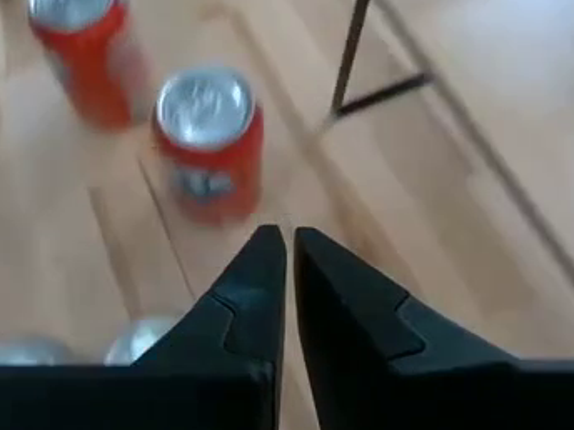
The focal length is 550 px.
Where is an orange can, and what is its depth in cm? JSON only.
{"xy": [207, 110], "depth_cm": 30.0}
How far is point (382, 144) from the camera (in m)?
0.43
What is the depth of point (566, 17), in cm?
29.6
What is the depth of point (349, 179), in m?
0.41
